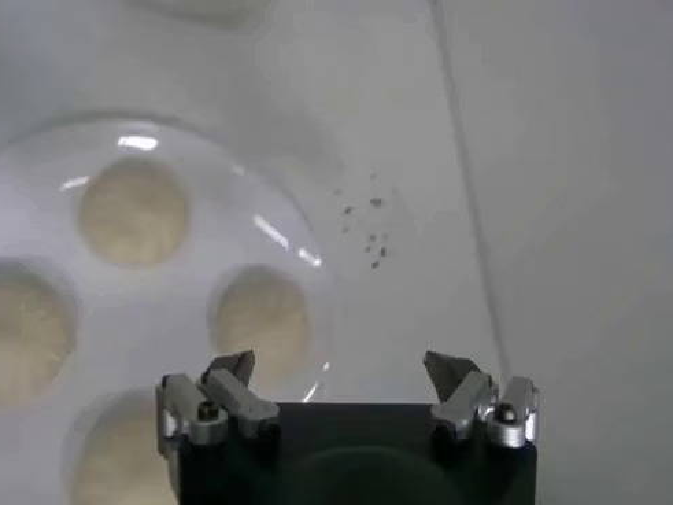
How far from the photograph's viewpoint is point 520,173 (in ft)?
1.693

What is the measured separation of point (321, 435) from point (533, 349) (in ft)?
1.441

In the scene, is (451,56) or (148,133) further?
(451,56)

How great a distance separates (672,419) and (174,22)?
1.876 ft

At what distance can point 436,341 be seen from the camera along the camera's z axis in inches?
18.97

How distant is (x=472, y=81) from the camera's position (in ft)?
1.846

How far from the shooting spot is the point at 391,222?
0.486 metres

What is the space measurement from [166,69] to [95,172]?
0.123m

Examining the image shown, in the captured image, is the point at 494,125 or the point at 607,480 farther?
the point at 494,125

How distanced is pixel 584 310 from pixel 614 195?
0.118 meters

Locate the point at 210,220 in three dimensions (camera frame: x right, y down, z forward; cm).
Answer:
(-10.8, -2.7, 38.4)

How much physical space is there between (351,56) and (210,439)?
1.507ft

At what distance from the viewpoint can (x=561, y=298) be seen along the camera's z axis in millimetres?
486

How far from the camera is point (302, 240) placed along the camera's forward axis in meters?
0.423

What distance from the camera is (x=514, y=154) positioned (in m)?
0.520

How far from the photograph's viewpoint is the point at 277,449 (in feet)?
0.452

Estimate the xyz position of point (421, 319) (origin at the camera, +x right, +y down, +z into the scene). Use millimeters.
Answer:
(88, 70, 479)

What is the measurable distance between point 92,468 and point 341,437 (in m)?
0.248

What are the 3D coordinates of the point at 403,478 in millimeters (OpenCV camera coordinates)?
(19, 63, 127)

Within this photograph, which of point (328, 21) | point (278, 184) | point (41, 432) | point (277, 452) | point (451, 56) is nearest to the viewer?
point (277, 452)

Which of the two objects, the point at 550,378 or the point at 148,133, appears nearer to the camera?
the point at 148,133

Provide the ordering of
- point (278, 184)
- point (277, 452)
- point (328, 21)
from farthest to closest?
point (328, 21)
point (278, 184)
point (277, 452)

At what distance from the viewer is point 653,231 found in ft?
1.347
